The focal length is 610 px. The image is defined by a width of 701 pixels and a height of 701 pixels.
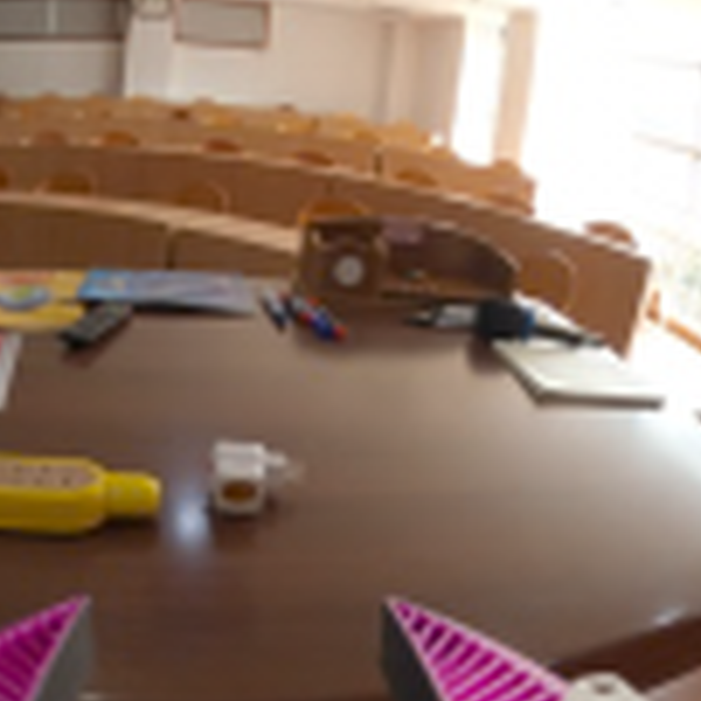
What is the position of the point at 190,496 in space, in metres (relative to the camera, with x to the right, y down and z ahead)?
(-0.134, 0.124, 0.496)

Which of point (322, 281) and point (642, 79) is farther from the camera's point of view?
point (642, 79)

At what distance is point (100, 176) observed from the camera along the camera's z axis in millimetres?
3377

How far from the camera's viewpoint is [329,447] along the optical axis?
2.009 feet

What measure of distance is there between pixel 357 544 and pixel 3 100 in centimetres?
671.9

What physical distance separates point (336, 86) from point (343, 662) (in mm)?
7747

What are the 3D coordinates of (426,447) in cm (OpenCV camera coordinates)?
(8.4, 10.2, 64.4)

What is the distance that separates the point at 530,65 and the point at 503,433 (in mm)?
5787

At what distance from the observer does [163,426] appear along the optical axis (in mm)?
590

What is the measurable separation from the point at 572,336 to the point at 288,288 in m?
0.54

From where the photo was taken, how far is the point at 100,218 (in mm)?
2279

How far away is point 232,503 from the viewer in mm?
481

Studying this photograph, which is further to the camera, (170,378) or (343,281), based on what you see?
(343,281)

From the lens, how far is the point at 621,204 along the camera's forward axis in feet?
17.68

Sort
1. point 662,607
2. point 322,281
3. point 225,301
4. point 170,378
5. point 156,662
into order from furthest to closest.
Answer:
1. point 322,281
2. point 225,301
3. point 170,378
4. point 662,607
5. point 156,662

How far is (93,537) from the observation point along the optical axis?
0.42 metres

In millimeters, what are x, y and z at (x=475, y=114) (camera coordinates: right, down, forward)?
(1497, -2660, 6457)

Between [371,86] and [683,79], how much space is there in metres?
4.12

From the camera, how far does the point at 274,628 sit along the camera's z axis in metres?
0.38

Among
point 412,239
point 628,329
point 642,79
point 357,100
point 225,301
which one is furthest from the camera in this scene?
point 357,100

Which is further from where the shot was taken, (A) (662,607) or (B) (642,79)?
(B) (642,79)

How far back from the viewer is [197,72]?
6.76 m

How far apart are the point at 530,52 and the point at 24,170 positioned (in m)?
4.78
